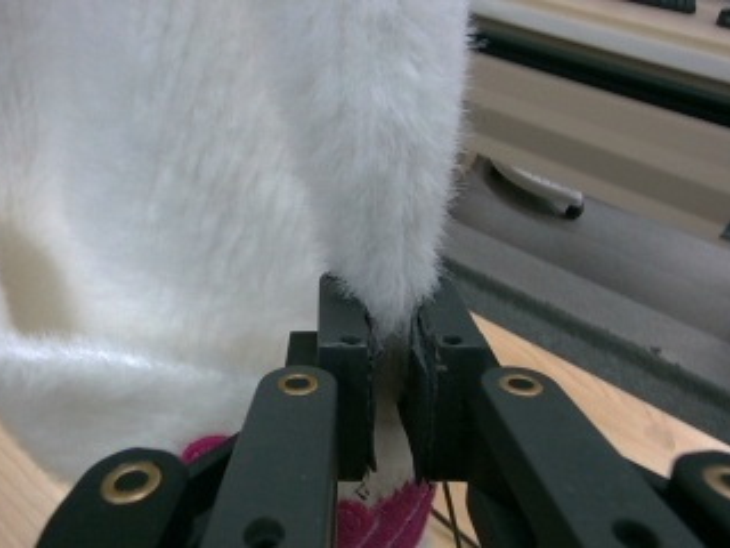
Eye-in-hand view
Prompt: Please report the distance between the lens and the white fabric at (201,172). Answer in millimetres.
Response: roughly 133 millimetres

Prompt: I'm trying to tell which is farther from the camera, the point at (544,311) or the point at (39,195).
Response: the point at (544,311)

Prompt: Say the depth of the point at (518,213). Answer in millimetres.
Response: roughly 1826 millimetres

